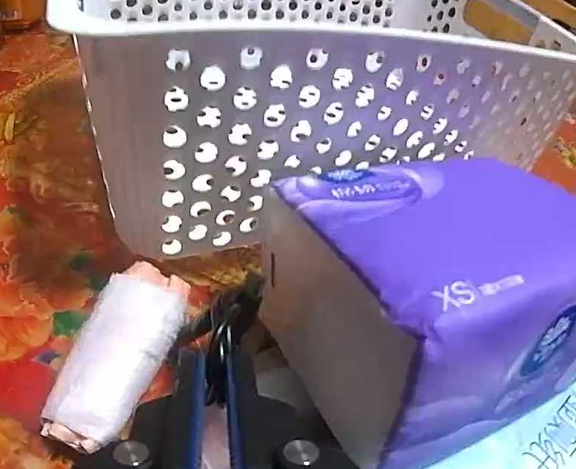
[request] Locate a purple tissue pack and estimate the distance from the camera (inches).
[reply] column 440, row 295, 4.4 inches
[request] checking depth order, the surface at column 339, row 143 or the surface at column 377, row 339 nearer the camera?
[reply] surface at column 377, row 339
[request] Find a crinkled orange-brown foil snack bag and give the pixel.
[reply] Not in frame.
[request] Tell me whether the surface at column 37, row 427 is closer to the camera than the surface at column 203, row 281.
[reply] Yes.
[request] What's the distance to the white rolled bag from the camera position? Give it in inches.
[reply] 6.2
